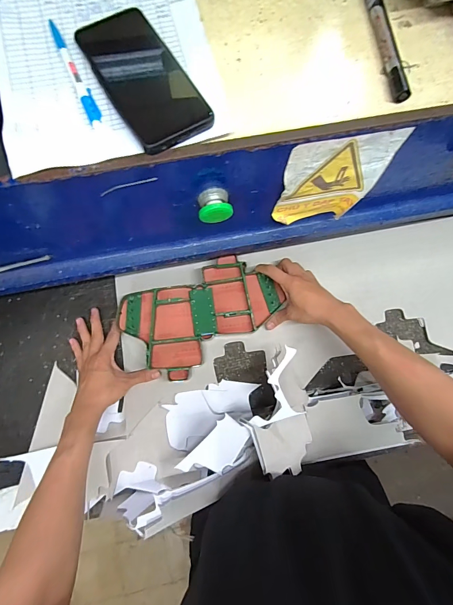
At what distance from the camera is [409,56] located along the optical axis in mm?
348

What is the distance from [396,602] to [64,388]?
0.549m

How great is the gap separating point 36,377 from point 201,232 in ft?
1.292

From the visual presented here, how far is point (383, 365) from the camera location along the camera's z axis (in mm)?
433

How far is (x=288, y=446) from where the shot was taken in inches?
19.68

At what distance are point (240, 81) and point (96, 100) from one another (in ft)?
0.472

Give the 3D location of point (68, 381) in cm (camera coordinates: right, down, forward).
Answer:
(-27.9, 13.9, 58.7)

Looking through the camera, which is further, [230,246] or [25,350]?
[25,350]

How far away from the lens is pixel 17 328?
0.613 m

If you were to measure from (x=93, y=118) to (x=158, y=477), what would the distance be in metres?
0.515

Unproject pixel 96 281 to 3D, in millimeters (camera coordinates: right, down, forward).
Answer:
(-244, -39, 629)

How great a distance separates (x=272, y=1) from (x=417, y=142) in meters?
0.220

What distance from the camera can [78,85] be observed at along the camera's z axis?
0.330 m

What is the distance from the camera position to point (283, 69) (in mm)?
344

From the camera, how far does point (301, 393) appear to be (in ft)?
1.761

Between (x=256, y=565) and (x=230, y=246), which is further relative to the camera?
(x=230, y=246)

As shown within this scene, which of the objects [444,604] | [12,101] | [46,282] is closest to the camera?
[444,604]

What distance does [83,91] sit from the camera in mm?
331

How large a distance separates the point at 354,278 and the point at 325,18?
407 millimetres

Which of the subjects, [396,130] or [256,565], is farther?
[396,130]

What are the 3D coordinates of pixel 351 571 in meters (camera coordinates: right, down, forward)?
(0.094, 0.201, 0.239)

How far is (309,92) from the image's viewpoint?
339 mm

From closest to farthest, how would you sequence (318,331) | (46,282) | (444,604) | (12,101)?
(444,604) → (12,101) → (46,282) → (318,331)
